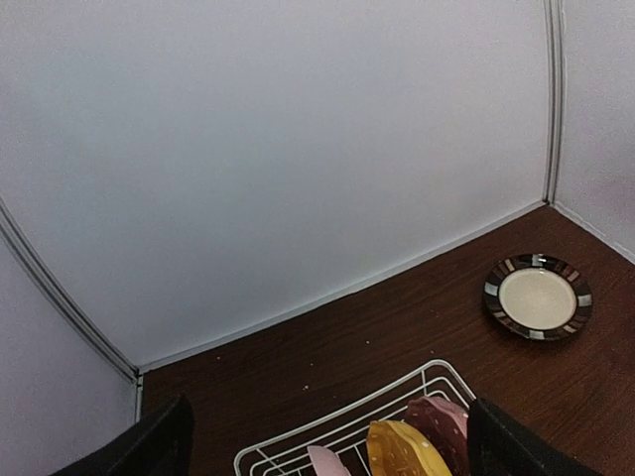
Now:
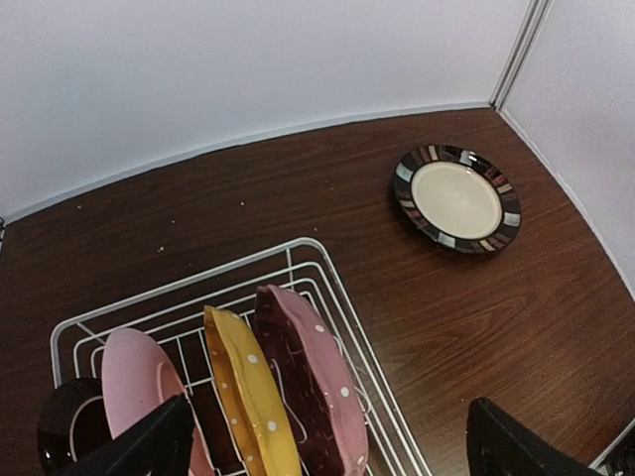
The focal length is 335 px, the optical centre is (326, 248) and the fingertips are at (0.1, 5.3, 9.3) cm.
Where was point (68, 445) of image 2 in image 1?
out of view
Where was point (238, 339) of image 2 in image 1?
[411, 434]
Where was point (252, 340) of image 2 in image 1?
[419, 434]
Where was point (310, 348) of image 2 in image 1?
[464, 429]
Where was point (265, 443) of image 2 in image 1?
out of view
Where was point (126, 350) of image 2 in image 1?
[330, 459]
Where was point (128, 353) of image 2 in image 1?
[333, 462]
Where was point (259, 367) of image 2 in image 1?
[430, 449]
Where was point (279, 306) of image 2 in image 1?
[434, 409]
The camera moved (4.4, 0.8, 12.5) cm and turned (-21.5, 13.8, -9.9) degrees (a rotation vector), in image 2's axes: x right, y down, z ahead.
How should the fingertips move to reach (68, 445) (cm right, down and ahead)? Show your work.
Same point in image 1: out of view, so can't triangulate
Depth by eye ≈ 19.0 cm
Right of the camera ≈ -21.7 cm
Down from the camera ≈ 16.7 cm
Offset = (right, down, depth) - fingertips = (-21.7, 16.7, 19.0) - (0.1, 5.3, 9.3) = (-21.8, 11.4, 9.7) cm
Between the fingers? no
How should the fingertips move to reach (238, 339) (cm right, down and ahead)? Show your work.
Same point in image 1: (411, 434)
Lens distortion: too large to triangulate
Depth by eye ≈ 21.1 cm
Right of the camera ≈ -5.8 cm
Down from the camera ≈ 6.1 cm
Offset = (right, down, depth) - fingertips = (-5.8, 6.1, 21.1) - (0.1, 5.3, 9.3) = (-5.9, 0.8, 11.8) cm
Between the fingers? no
